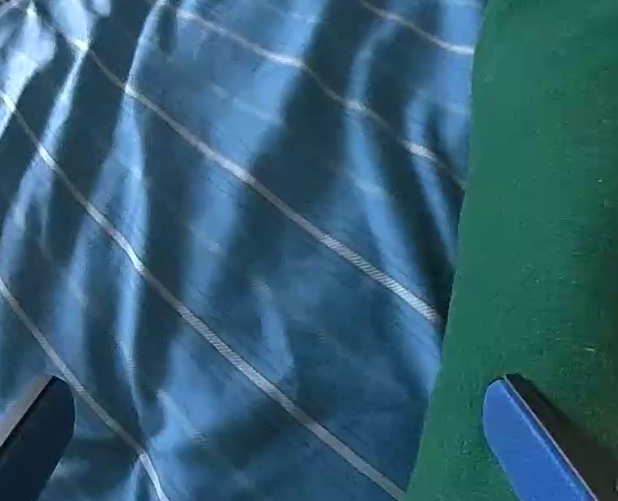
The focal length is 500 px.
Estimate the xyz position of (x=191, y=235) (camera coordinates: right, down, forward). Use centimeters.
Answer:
(-5.5, -0.7, 22.8)

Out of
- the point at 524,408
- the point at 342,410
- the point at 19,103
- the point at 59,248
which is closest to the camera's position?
the point at 524,408

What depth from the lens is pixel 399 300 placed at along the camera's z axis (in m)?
0.206

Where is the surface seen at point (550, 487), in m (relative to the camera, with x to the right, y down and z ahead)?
(0.041, 0.040, 0.070)

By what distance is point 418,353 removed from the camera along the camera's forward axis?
197 mm

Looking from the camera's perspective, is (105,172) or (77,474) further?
(105,172)

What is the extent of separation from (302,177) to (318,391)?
98 mm

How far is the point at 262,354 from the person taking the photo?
0.674ft

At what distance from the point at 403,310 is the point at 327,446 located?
6.4cm

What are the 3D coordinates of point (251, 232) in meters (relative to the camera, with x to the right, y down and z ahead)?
(-0.026, -0.008, 0.226)

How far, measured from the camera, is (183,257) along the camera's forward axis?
225 millimetres

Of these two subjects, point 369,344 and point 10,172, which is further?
point 10,172

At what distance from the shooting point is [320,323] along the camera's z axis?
20.7cm

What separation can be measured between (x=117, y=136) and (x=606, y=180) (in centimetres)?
23.6

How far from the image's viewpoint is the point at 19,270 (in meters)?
0.229

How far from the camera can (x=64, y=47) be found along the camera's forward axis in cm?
29.6

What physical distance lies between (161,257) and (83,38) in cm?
18.5

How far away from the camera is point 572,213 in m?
0.122

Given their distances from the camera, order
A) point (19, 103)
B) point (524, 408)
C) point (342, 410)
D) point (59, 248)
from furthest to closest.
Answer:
point (19, 103)
point (59, 248)
point (342, 410)
point (524, 408)

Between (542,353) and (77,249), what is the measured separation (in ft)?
0.701

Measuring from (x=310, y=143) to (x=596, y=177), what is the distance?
0.145 metres

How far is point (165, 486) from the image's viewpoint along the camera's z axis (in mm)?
187

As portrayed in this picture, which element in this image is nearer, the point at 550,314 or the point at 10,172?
the point at 550,314
